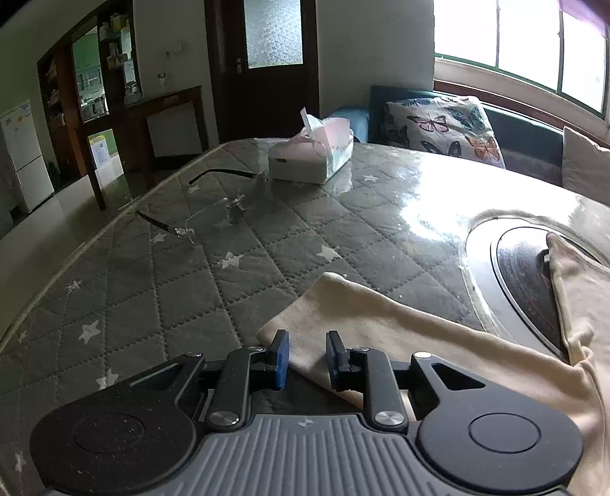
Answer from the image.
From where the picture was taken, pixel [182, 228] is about 29.5 cm away.
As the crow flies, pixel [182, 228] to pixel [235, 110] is 220.2 cm.
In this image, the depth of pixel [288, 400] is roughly 15.2 cm.
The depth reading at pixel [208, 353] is 17.8 cm.
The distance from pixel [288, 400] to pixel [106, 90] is 332.0 cm.
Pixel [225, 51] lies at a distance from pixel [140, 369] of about 246.0 cm.
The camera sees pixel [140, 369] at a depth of 16.5 cm.
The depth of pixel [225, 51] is 172.9 cm.
